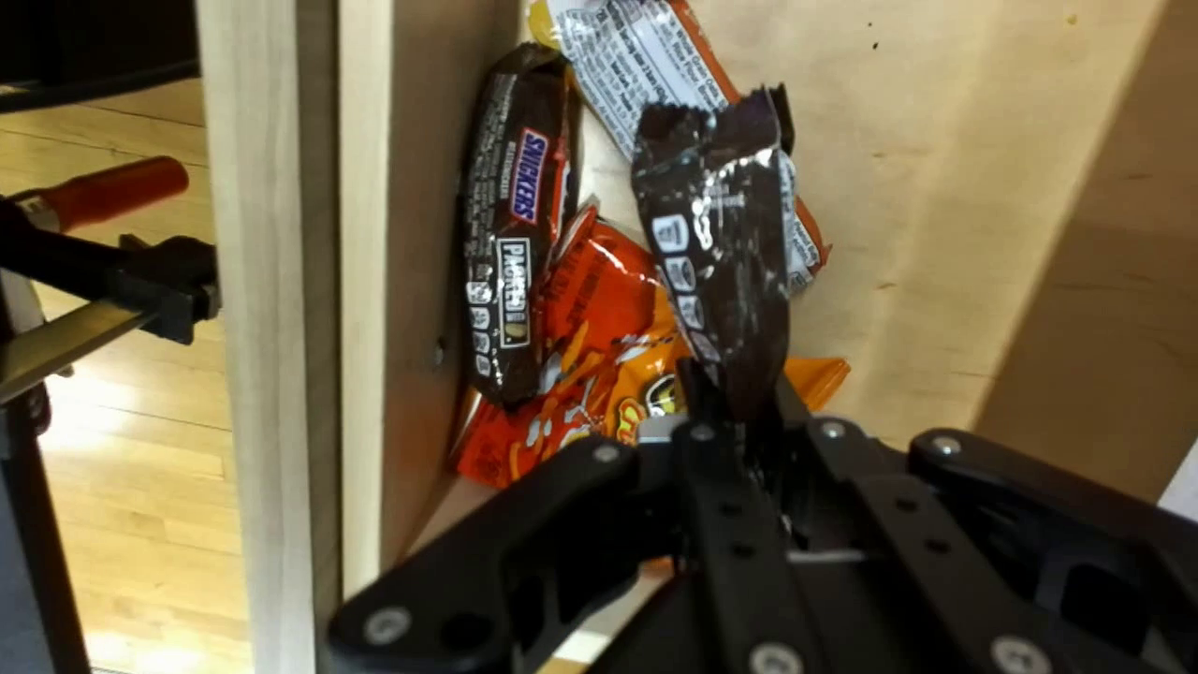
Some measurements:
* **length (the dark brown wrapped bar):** 52 millimeters
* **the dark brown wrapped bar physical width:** 24 millimeters
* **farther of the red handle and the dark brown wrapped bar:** the red handle
